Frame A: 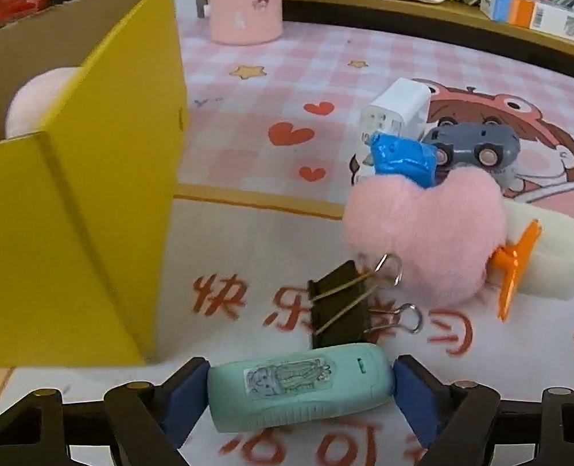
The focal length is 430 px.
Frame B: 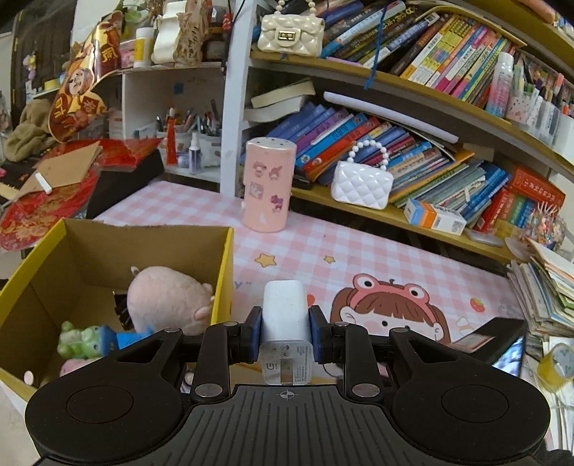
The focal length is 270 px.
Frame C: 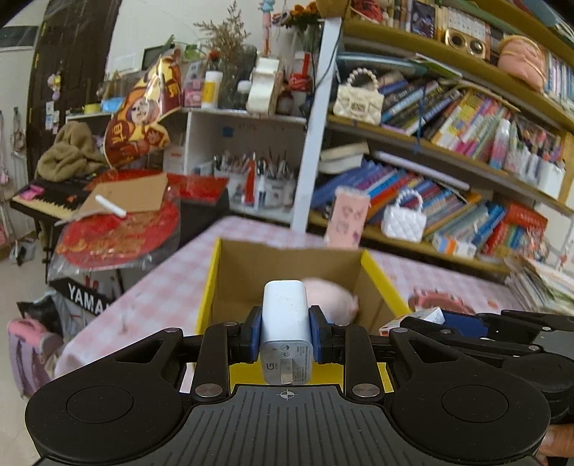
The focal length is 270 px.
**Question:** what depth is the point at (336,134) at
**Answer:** roughly 735 millimeters

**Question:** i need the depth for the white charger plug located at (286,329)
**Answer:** roughly 120 millimeters

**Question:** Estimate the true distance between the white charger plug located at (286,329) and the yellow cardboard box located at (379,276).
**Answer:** roughly 281 millimeters

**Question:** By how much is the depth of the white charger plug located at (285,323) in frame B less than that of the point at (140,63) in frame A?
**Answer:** 61 millimeters

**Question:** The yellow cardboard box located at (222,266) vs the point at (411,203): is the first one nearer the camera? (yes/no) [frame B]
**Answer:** yes

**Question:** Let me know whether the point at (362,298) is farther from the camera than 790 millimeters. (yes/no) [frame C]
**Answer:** no

